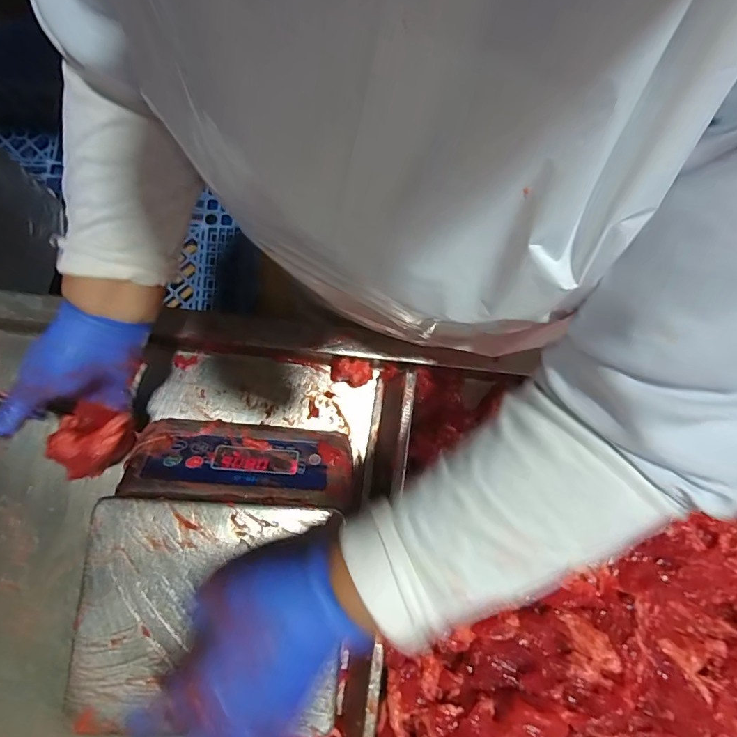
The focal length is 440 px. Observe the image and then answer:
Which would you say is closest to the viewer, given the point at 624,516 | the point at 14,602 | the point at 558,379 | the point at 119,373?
the point at 624,516

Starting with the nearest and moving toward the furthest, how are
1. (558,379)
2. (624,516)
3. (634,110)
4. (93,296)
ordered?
(634,110) → (624,516) → (558,379) → (93,296)

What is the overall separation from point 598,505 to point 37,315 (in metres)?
0.573

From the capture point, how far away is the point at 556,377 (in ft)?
0.843

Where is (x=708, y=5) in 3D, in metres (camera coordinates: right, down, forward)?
(0.089, -0.095, 0.120)

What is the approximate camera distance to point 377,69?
0.175m

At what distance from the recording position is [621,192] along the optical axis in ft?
0.535

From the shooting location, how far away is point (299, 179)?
0.738ft

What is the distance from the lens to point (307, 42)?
0.174 meters

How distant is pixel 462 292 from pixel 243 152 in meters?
0.137

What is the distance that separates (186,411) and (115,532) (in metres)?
0.168

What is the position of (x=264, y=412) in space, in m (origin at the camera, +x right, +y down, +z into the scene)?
(-0.127, 0.054, 0.525)

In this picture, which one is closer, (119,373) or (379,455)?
(119,373)

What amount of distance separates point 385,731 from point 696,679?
27.8 cm

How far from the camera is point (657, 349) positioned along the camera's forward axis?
0.198 m

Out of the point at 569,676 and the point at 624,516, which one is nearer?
the point at 624,516

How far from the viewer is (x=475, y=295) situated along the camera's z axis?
23.6cm

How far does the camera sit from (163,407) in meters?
0.512

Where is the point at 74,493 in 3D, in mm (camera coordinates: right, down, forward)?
(-338, 144, 486)

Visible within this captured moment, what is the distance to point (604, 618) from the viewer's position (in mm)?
414

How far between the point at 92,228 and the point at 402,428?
0.342 m

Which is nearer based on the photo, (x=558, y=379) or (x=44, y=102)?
(x=558, y=379)

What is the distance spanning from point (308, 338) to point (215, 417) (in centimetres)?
14.7
